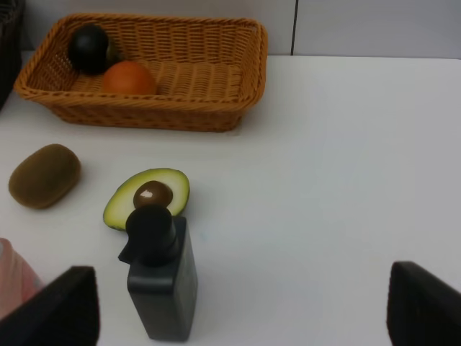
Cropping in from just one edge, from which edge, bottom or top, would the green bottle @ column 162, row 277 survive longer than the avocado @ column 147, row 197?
top
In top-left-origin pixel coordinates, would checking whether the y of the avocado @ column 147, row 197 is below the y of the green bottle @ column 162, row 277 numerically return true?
yes
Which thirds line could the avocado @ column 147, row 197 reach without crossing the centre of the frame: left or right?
left
